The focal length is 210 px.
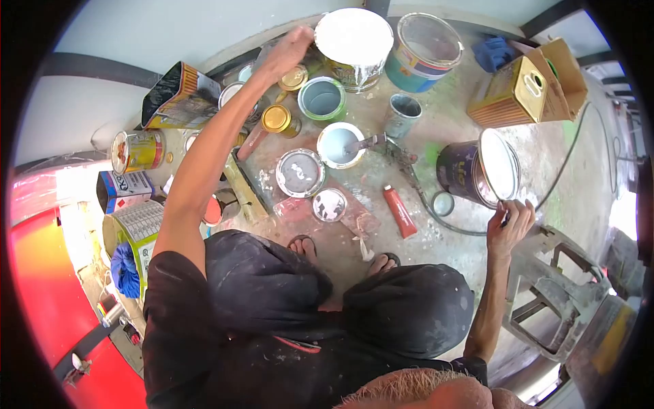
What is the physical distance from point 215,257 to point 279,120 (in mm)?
351

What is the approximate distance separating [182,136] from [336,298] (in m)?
0.822

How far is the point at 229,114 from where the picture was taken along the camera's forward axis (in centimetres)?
27.3

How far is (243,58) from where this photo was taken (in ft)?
1.365

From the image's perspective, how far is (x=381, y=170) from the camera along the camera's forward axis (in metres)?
0.577

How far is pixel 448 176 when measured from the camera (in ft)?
1.613

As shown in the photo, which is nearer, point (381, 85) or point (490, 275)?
point (490, 275)

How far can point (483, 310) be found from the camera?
1.122ft

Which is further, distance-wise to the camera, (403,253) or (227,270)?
(403,253)

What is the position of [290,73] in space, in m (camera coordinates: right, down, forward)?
(-0.098, -0.327, 0.406)

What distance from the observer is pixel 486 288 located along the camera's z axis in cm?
35.2

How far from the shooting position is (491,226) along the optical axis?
336mm

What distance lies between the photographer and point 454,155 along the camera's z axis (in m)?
0.446

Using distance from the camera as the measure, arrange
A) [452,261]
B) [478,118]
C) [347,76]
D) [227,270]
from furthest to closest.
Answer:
1. [452,261]
2. [478,118]
3. [347,76]
4. [227,270]

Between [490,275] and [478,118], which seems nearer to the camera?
[490,275]

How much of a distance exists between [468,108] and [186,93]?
0.786m

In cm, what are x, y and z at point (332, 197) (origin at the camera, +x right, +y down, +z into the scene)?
(0.2, -4.2, 59.2)

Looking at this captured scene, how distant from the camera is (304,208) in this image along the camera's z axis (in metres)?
0.607

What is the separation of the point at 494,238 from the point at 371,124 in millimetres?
428

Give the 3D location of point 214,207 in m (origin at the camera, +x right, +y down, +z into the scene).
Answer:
(-0.331, -0.015, 0.524)

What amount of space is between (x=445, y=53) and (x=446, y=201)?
44.2cm

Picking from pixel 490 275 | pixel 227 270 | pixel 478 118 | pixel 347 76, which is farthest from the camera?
pixel 478 118

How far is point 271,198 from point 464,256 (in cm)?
67.7
